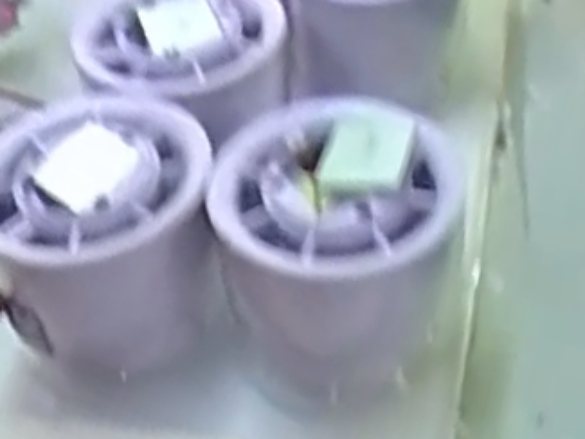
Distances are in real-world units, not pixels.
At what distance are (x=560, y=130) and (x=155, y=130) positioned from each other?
0.504ft

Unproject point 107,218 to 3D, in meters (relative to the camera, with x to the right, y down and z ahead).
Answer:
(-0.041, 0.000, 0.251)

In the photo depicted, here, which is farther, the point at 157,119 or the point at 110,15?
the point at 110,15

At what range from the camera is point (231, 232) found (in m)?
0.245

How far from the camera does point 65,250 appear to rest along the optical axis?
0.246 m

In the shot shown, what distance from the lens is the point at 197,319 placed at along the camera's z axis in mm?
291

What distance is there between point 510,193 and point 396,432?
0.112m

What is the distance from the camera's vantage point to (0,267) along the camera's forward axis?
10.03 inches

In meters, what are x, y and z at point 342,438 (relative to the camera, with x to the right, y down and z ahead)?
(0.012, 0.050, 0.260)

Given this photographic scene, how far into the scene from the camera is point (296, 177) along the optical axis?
10.02 inches

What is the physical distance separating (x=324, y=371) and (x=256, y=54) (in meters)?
0.086

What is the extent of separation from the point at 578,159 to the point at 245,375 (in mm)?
145

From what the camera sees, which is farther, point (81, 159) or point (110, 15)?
point (110, 15)

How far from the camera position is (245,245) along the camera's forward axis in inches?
9.55

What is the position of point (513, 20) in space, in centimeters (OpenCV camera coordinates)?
(7.8, -7.0, 38.6)

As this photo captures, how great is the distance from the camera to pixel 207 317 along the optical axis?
0.289 m

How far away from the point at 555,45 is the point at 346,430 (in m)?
0.187

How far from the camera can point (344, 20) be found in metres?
0.319

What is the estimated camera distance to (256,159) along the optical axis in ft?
0.845

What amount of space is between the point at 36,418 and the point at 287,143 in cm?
8.8

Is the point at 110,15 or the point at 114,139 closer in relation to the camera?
the point at 114,139
